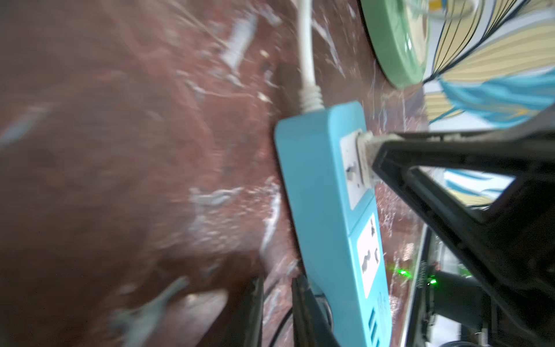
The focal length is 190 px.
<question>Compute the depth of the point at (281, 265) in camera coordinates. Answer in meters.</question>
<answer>It's 0.111 meters away.</answer>
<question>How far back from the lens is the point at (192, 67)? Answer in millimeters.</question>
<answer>Depth: 78 millimeters.</answer>
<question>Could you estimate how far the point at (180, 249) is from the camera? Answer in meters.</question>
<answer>0.075 meters or so.</answer>
